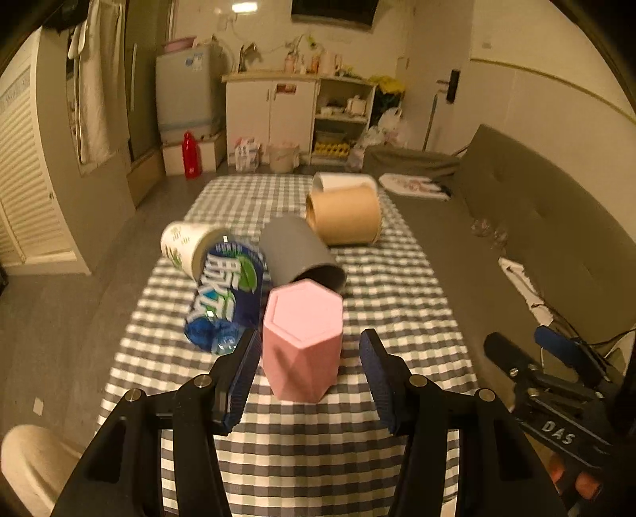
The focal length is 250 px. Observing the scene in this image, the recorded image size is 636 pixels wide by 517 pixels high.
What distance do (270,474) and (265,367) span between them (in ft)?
0.297

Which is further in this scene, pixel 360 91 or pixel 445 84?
pixel 360 91

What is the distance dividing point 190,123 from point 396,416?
81.55 inches

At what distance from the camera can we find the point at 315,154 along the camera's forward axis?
6.257 feet

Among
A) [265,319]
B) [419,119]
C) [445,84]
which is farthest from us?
[419,119]

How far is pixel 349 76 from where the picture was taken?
159.3 centimetres

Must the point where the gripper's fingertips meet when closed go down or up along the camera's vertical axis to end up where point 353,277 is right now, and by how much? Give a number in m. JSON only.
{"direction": "up", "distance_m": 0.028}

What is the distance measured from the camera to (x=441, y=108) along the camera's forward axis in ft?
4.052

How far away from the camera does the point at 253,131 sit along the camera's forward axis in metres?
1.702

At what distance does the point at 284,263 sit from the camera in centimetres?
23.1

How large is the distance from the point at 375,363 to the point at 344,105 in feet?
7.544

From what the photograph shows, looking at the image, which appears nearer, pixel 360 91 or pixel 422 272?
pixel 422 272

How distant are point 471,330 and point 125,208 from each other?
1783mm

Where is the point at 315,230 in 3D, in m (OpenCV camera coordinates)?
(0.008, -0.053, 0.309)

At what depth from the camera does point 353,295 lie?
285 millimetres

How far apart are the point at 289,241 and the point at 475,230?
0.909m

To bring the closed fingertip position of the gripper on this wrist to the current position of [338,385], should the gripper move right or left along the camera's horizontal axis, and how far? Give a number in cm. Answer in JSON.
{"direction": "right", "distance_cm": 2.6}

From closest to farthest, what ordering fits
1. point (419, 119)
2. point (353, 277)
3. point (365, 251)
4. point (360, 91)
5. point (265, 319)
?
point (265, 319)
point (353, 277)
point (365, 251)
point (419, 119)
point (360, 91)

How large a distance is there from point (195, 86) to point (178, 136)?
44.0 centimetres

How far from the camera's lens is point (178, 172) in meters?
1.717

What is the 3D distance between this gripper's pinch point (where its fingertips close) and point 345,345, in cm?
11.8

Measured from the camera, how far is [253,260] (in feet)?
0.772

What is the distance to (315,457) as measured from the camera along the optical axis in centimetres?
15.3

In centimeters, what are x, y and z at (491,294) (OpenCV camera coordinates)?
(56.0, 6.7, 59.7)

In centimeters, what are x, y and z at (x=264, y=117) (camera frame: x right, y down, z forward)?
(-35.6, -121.8, 163.6)

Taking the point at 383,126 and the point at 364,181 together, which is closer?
the point at 364,181

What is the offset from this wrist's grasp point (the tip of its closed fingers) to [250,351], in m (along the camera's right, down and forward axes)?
(-0.024, -0.002, -0.034)
